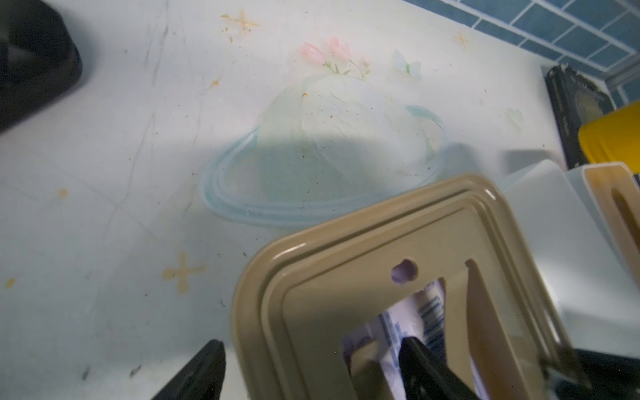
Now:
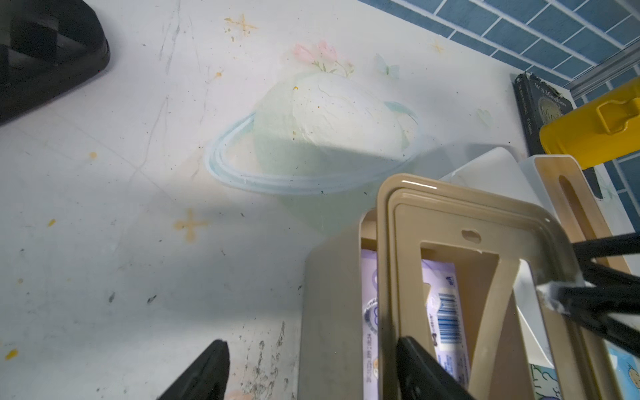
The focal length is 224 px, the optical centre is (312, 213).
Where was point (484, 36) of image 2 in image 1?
[513, 24]
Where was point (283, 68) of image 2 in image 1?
[289, 72]
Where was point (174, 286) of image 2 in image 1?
[164, 352]
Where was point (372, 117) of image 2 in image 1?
[392, 125]
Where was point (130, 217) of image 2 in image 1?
[109, 268]
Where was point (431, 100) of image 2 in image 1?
[457, 101]
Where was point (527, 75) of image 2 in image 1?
[562, 68]
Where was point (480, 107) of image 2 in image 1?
[510, 106]
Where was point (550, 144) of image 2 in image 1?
[592, 148]
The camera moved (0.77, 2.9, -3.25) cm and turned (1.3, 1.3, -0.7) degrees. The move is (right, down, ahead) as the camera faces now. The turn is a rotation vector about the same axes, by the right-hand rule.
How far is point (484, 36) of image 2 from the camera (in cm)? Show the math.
In image 1: (513, 24)
Lens distortion: small, but non-square pixels can throw off triangulation
Depth ≈ 43.8 cm
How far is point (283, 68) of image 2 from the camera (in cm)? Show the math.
In image 1: (289, 72)
Lens distortion: small, but non-square pixels can throw off triangulation
Depth ≈ 25.1 cm
